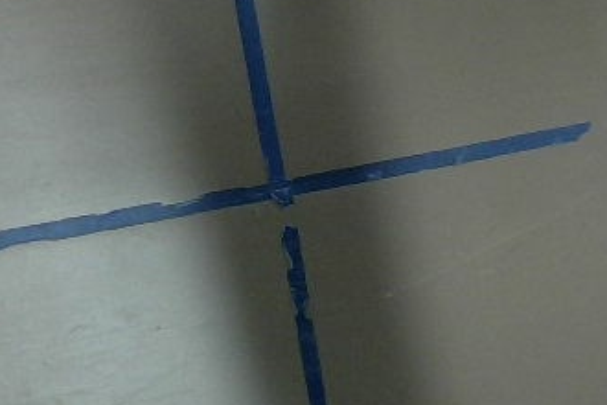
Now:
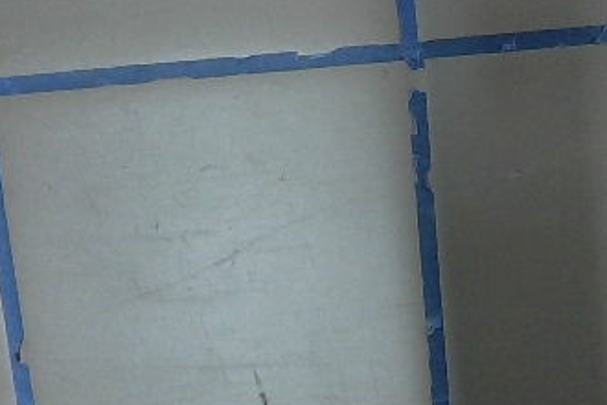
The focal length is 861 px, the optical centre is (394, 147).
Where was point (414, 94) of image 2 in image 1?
[286, 231]
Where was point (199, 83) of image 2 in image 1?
[60, 245]
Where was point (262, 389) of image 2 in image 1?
out of view
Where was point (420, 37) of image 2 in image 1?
[287, 175]
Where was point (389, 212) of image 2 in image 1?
[270, 346]
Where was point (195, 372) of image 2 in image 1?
out of view
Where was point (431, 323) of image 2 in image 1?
out of view
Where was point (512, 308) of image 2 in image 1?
out of view
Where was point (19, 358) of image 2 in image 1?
out of view
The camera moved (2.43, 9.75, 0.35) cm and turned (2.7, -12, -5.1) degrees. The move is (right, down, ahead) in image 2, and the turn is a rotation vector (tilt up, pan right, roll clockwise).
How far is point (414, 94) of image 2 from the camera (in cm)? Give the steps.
In image 1: (286, 231)
Lens distortion: small
Corrected for the turn = (286, 231) rotated by (-2.7, 12, 5.1) degrees = (458, 270)
Shift in y = 270 − 94 = 176 px
Pixels from centre = 270 − 147 = 123 px
Depth = (focal length × move down − pixels from centre × move ahead) / shift = (861 × 9.75 − 123 × 0.35) / 176 = (8394.75 − 43.05) / 176 = 8351.7 / 176 = 47.5 cm
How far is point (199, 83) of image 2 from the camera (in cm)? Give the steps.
In image 1: (60, 245)
Lens distortion: small
Corrected for the turn = (60, 245) rotated by (-2.7, 12, 5.1) degrees = (244, 259)
Shift in y = 259 − 83 = 176 px
Pixels from centre = 259 − 147 = 112 px
Depth = (focal length × move down − pixels from centre × move ahead) / shift = (861 × 9.75 − 112 × 0.35) / 176 = (8394.75 − 39.2) / 176 = 8355.55 / 176 = 47.5 cm
